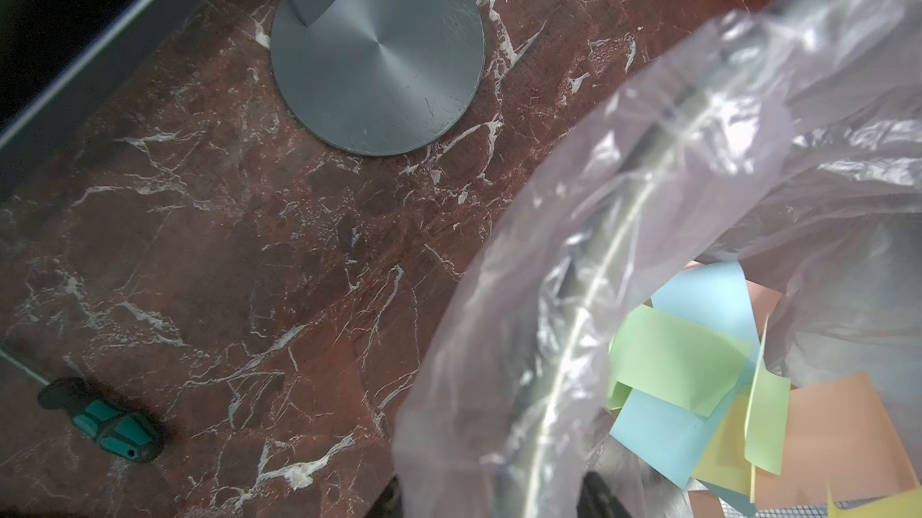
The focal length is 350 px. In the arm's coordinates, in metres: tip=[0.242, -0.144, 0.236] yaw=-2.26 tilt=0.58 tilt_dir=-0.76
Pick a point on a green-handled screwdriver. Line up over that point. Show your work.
Green-handled screwdriver: at (102, 428)
Where the gripper would land: (483, 376)
Offset right in the picture ≈ -0.307 m
Offset up in the picture ≈ -0.034 m
Picture right, in the arm's axes = (cos(yaw), sin(yaw)) = (cos(-2.26), sin(-2.26)) = (-0.636, -0.772)
Picture up, in the arm's axes = (-sin(yaw), cos(yaw)) = (0.772, -0.636)
Move = offset right × picture right + offset up × picture up = -0.307 × (-0.636, -0.772) + (-0.034) × (0.772, -0.636) = (0.169, 0.259) m
Target = tip + move = (0.242, -0.144) + (0.169, 0.259) = (0.411, 0.115) m
Length of the move = √(0.169² + 0.259²) = 0.309 m
Lined up before the move (within 0.02 m)? 0.309 ≥ 0.02, so no
